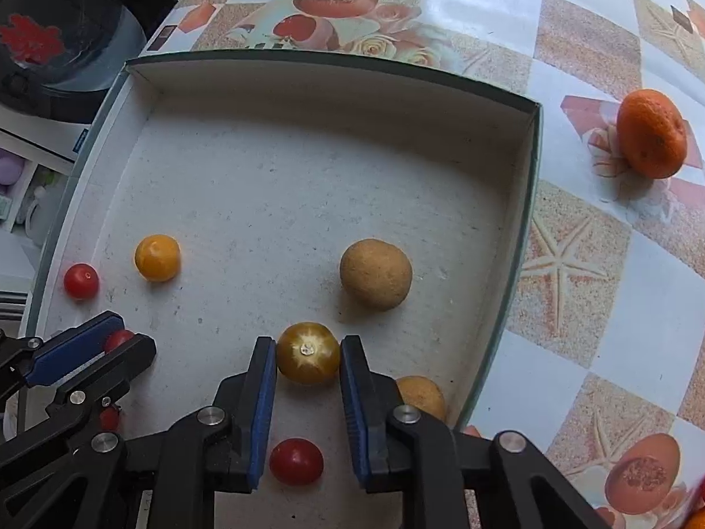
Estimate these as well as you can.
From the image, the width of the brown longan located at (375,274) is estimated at 2.5 cm.
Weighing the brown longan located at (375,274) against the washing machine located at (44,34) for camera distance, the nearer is the brown longan.
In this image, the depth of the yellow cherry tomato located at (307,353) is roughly 11.6 cm.
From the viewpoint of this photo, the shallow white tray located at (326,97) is 14.3 cm away.
